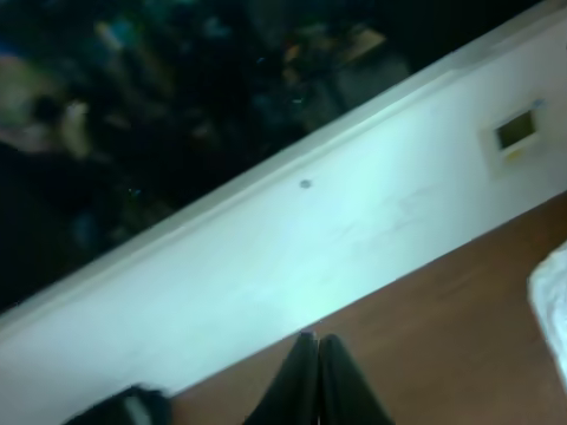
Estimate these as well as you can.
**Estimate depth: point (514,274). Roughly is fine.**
about 72 centimeters

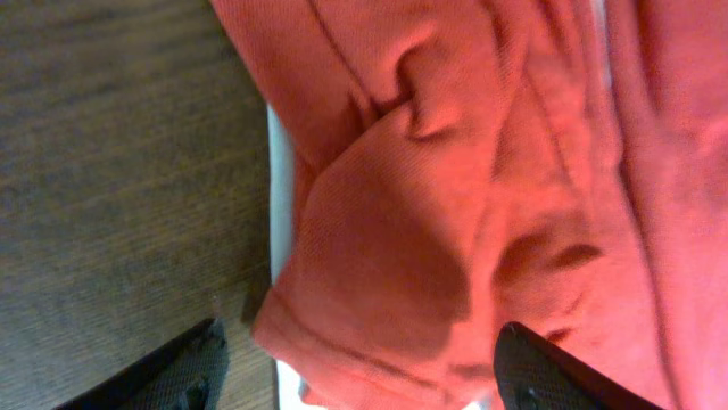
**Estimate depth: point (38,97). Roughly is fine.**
about 8 centimeters

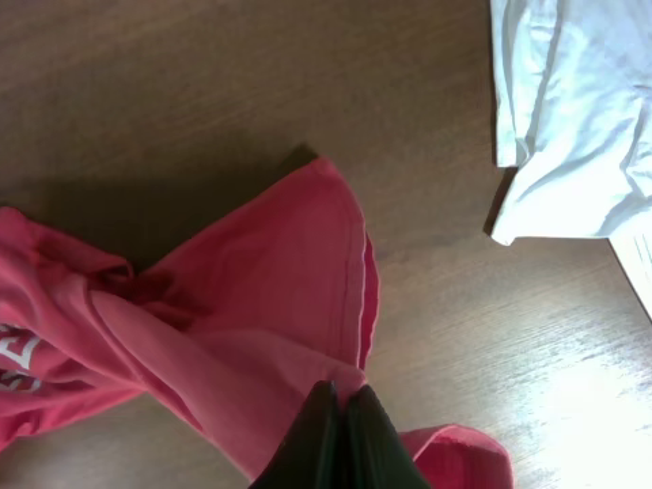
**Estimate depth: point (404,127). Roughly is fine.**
about 40 centimeters

